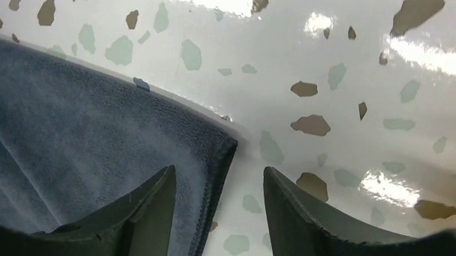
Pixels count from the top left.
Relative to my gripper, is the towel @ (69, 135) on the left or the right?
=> Left
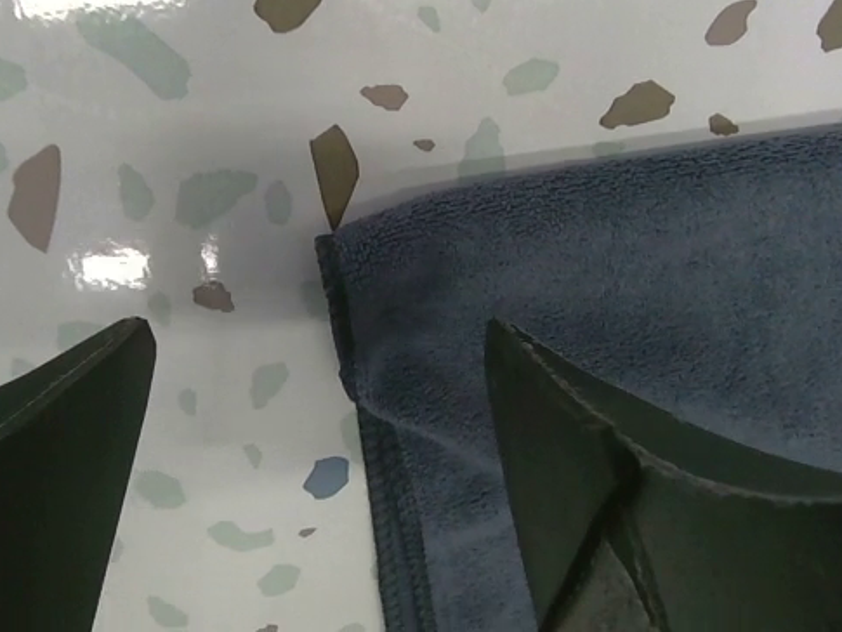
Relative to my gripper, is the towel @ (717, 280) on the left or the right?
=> Right
